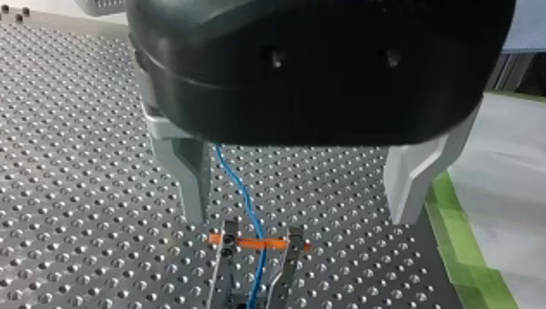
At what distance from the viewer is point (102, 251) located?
399 millimetres

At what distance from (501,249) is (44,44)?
1.977 feet

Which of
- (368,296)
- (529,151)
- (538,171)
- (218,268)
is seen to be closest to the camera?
(218,268)

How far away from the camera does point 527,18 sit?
88.0cm

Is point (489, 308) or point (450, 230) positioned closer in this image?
point (489, 308)

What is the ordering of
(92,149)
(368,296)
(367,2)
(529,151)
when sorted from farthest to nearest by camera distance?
(529,151) > (92,149) > (368,296) > (367,2)

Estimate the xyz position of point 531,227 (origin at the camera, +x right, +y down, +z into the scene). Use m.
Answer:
(0.267, 0.075, 0.547)

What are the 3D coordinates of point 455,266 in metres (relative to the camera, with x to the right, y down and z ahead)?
(0.159, 0.098, 0.459)

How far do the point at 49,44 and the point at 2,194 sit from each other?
32.9 cm

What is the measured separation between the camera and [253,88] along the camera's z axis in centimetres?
8.2

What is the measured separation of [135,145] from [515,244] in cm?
38.7

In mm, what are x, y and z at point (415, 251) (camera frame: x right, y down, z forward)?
(127, 86, 467)

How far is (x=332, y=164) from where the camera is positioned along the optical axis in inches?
22.37

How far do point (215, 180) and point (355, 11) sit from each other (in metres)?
0.44

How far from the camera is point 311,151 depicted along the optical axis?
0.58 meters

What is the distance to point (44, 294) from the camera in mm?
355

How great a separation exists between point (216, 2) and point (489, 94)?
85.3 cm

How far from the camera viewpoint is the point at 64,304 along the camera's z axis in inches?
13.80

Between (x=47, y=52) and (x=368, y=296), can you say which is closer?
(x=368, y=296)

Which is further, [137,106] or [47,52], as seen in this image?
[47,52]

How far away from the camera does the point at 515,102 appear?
0.84 metres

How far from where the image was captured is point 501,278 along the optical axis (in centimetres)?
45.7

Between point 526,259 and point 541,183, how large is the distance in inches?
7.52
